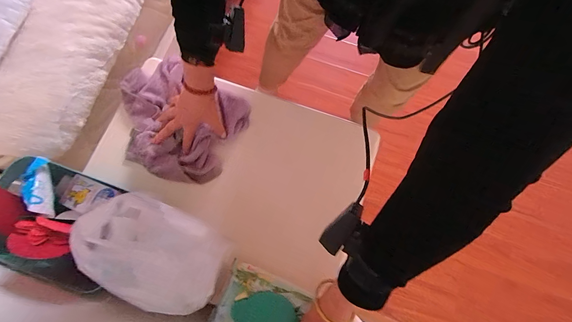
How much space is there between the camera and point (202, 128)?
1.769 ft

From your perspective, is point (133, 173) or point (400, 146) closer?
point (133, 173)

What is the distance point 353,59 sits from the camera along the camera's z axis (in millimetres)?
949

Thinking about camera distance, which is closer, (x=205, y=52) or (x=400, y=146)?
(x=205, y=52)

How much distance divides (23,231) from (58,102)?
0.303 metres

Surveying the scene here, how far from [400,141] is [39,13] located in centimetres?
97.6

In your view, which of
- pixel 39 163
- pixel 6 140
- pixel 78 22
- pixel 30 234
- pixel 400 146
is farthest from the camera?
pixel 400 146

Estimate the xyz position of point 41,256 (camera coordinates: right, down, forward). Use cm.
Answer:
(-30.5, 11.9, 34.9)

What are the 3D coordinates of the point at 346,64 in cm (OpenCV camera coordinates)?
(21.0, -33.3, 96.7)

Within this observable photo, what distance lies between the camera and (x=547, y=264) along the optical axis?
3.258ft

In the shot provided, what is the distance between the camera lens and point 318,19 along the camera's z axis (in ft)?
2.139

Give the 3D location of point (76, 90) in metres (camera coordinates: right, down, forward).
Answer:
(-0.432, -0.146, 0.575)

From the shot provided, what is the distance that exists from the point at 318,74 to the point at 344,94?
11.5cm

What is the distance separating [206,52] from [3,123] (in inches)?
17.17

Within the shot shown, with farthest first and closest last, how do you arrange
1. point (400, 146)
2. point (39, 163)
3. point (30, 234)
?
1. point (400, 146)
2. point (39, 163)
3. point (30, 234)

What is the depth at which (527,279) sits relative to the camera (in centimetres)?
99.7

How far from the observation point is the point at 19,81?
53.8 cm

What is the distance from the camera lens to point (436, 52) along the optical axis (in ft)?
1.785

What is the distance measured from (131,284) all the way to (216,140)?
312 mm

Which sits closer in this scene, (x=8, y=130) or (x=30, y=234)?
(x=30, y=234)

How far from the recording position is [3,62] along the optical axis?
21.91 inches

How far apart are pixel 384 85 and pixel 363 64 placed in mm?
292

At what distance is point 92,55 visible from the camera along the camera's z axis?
0.589 meters
